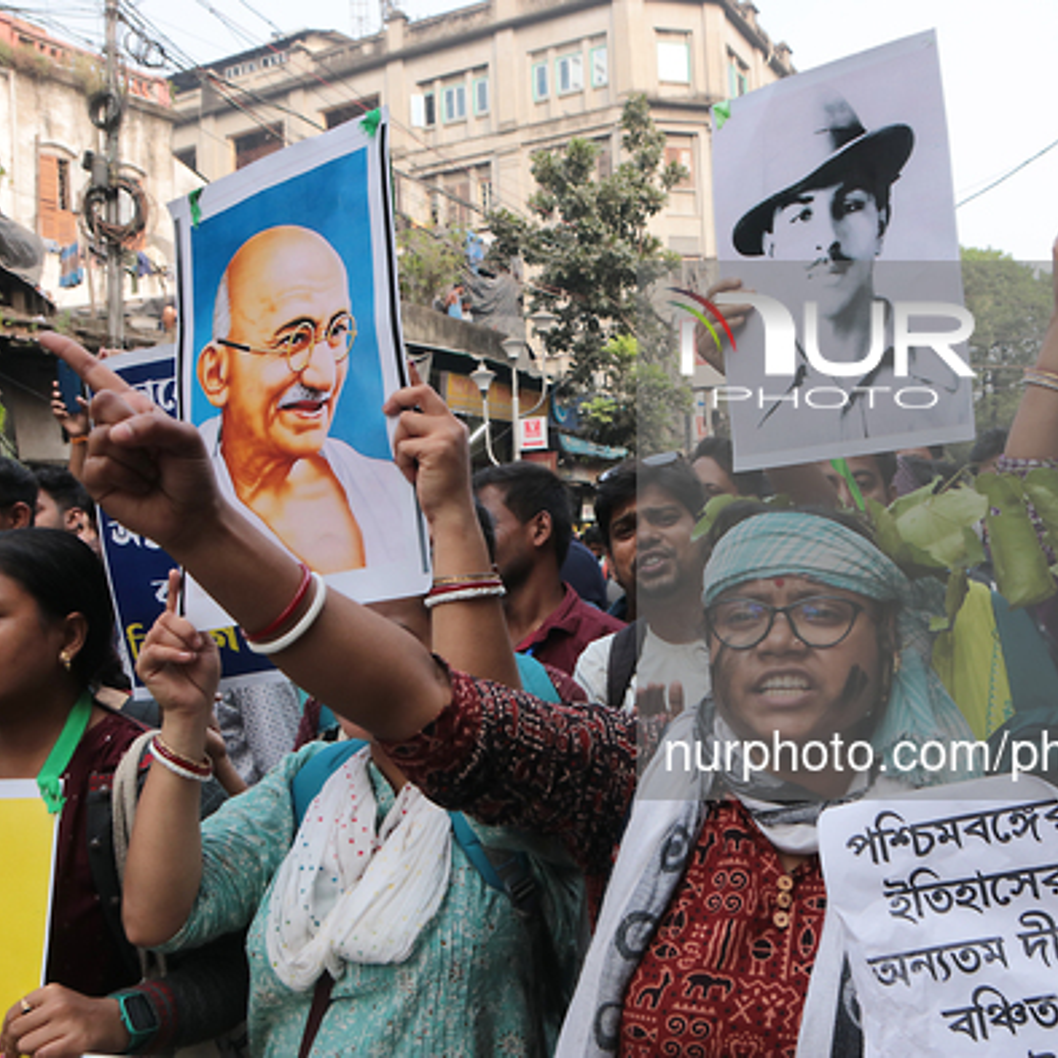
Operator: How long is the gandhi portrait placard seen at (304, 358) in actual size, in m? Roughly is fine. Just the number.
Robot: 0.5
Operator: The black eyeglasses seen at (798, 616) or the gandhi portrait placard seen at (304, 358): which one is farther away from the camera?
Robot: gandhi portrait placard
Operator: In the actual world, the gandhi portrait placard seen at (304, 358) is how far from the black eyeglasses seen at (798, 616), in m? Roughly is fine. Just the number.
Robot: 0.7
